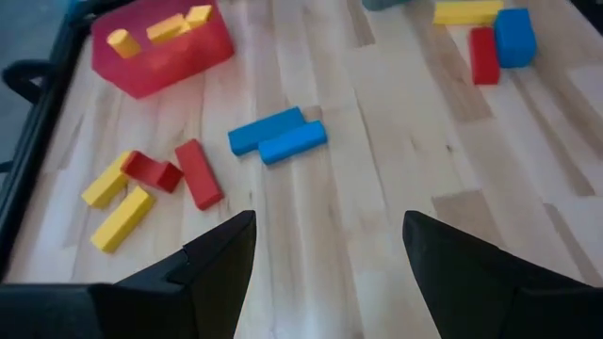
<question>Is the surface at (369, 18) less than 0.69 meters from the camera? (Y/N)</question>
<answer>Y.</answer>
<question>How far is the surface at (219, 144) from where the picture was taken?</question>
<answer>Approximately 0.378 meters.</answer>
